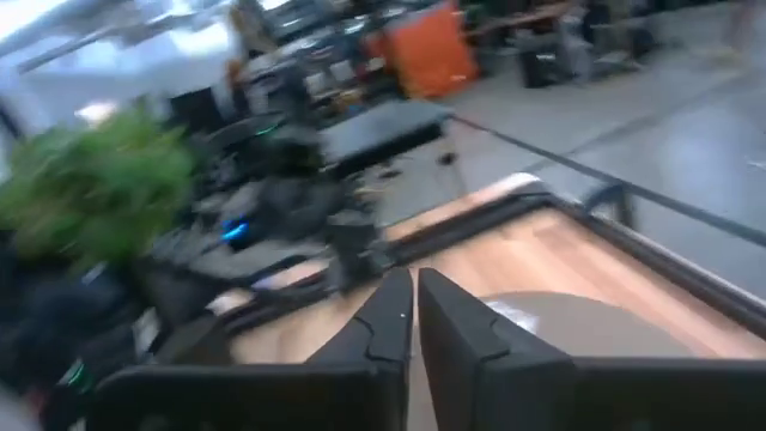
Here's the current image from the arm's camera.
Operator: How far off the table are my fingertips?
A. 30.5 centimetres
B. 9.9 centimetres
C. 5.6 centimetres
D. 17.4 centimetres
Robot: A.
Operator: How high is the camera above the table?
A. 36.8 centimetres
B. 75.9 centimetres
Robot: A.
